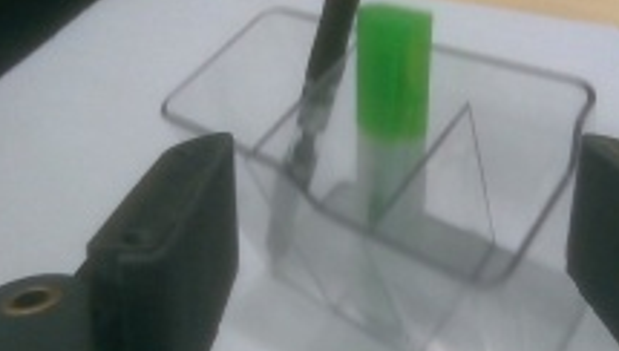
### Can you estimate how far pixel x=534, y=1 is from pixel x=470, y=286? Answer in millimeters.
290 millimeters

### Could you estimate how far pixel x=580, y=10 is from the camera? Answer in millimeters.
367 millimeters

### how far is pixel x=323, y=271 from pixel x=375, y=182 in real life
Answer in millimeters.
40 millimeters

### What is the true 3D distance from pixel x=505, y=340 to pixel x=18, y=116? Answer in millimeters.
373 millimeters

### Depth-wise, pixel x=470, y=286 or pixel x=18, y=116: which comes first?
pixel x=470, y=286

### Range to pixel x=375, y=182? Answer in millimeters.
210 millimeters

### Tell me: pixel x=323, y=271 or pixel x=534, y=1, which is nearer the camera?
pixel x=323, y=271

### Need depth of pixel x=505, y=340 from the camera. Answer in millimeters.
173 millimeters

